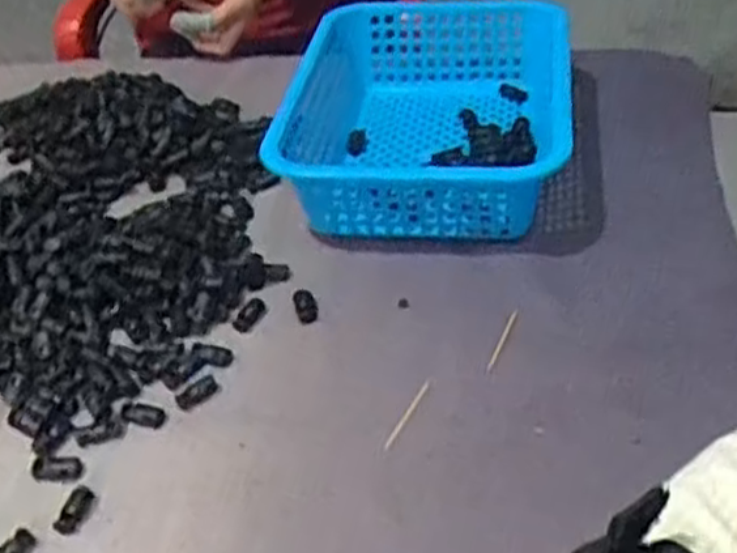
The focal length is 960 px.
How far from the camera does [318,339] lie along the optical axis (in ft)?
2.121

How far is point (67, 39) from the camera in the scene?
1214mm

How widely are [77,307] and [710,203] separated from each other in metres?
0.464

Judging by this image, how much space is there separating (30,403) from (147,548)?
0.474 ft

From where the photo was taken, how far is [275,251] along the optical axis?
0.723 m

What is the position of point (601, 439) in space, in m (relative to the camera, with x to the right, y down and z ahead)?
(0.136, 0.095, 0.555)

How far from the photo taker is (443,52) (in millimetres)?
893

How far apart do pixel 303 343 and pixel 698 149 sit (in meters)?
0.352

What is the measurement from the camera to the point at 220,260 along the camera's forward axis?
2.283 ft

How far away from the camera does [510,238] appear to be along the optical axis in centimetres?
70.7

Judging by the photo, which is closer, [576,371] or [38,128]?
[576,371]

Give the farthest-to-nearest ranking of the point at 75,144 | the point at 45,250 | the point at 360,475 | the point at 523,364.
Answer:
1. the point at 75,144
2. the point at 45,250
3. the point at 523,364
4. the point at 360,475

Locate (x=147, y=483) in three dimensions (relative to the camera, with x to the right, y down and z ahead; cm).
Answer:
(-12.9, 12.0, 56.5)

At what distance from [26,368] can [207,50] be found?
46.2cm

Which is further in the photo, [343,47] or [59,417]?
[343,47]

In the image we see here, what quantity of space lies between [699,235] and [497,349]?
18.3 centimetres

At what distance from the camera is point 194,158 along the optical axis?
827 millimetres

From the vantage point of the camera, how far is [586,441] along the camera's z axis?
55.4cm

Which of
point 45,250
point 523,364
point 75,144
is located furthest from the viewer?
point 75,144

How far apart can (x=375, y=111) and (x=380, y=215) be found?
20.3 cm

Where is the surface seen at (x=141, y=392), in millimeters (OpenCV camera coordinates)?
(-143, 74, 613)

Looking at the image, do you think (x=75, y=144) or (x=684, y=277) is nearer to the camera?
(x=684, y=277)

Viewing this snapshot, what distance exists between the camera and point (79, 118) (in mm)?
899
